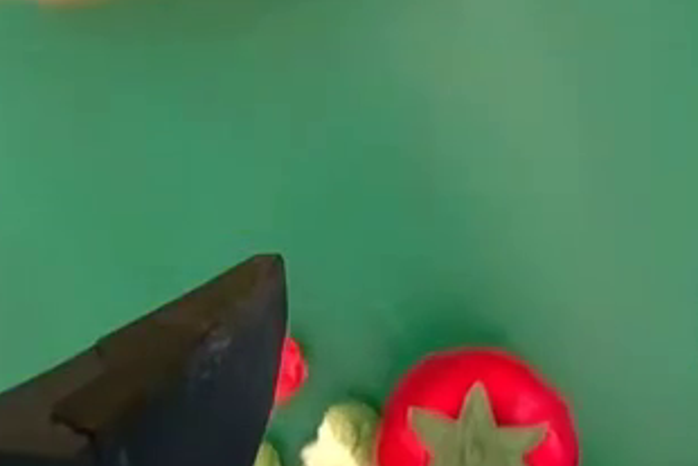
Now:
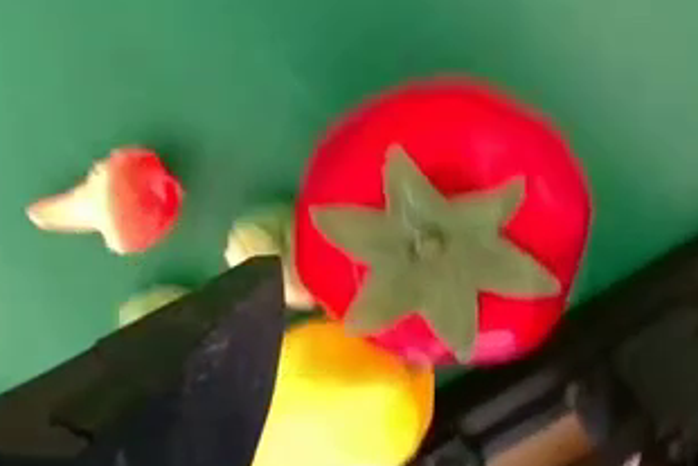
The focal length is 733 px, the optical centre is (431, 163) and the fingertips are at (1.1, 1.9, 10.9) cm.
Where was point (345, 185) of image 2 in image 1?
[432, 399]
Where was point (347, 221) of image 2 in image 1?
[430, 423]
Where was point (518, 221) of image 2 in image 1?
[535, 453]
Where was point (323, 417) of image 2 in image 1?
out of view
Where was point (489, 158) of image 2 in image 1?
[527, 408]
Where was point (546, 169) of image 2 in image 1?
[557, 427]
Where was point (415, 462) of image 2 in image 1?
out of view
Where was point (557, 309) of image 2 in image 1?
out of view
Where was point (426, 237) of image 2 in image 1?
[474, 448]
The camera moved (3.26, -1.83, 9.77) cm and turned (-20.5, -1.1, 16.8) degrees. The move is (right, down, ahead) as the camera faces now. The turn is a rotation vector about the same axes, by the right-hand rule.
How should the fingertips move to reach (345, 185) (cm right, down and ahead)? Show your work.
Match in image 1: (432, 399)
Lens distortion: small
With the camera's turn undone = (432, 399) rotated by (20.5, 1.1, -16.8) degrees = (473, 121)
Shift in x = 473 - 345 = 128 px
Pixels from centre = 473 - 431 = 42 px
Depth = (focal length * move right - pixels from centre * move ahead) / shift = (733 * 3.26 - 42 * 9.77) / 128 = (2389.58 - 410.34) / 128 = 1979.24 / 128 = 15.5 cm
Right of the camera = (x - centre x) * depth / focal length = (345 - 431) * 15.5 / 733 = -1.8 cm
Down from the camera = (y - centre y) * depth / focal length = (185 - 163) * 15.5 / 733 = 0.5 cm
Offset = (right, down, depth) - fingertips = (-1.8, 0.5, 15.5) - (1.1, 1.9, 10.9) = (-2.9, -1.4, 4.6) cm
Between the fingers? no
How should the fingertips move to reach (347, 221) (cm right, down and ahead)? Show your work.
Match in image 1: (430, 423)
Lens distortion: small
With the camera's turn undone = (430, 423) rotated by (20.5, 1.1, -16.8) degrees = (478, 142)
Shift in x = 478 - 347 = 131 px
Pixels from centre = 478 - 431 = 47 px
Depth = (focal length * move right - pixels from centre * move ahead) / shift = (733 * 3.26 - 47 * 9.77) / 131 = (2389.58 - 459.19) / 131 = 1930.39 / 131 = 14.7 cm
Right of the camera = (x - centre x) * depth / focal length = (347 - 431) * 14.7 / 733 = -1.7 cm
Down from the camera = (y - centre y) * depth / focal length = (221 - 163) * 14.7 / 733 = 1.2 cm
Offset = (right, down, depth) - fingertips = (-1.7, 1.2, 14.7) - (1.1, 1.9, 10.9) = (-2.8, -0.7, 3.8) cm
Between the fingers? no
